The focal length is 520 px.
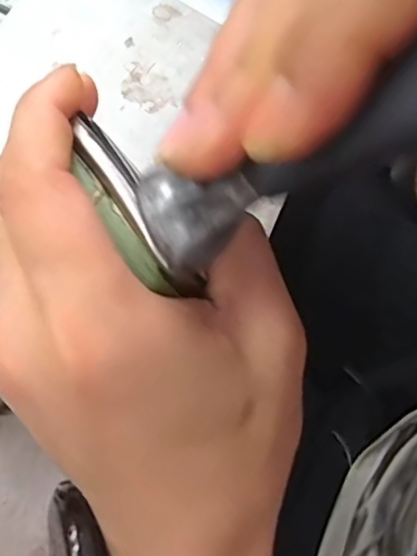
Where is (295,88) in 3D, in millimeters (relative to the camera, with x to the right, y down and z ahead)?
(16, -35, 95)

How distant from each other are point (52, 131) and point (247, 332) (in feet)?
0.249

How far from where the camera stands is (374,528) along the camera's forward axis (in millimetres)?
421

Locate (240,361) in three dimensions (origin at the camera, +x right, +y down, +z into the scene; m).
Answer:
(0.007, 0.020, 0.146)

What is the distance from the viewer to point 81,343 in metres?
0.121

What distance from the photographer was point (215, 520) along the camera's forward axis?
0.503ft

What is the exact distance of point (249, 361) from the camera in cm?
14.8

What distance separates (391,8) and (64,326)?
0.092 metres

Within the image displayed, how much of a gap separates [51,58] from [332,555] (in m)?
0.406

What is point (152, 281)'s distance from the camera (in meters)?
0.136

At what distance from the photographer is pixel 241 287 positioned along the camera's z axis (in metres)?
0.159

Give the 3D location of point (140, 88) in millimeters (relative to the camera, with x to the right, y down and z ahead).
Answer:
(-50, -141, 369)

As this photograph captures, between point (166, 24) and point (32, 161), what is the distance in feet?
1.009

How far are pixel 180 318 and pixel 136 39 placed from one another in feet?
1.016

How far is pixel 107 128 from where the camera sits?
1.177 ft

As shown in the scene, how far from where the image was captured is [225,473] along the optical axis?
148mm

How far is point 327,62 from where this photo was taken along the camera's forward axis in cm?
9.2
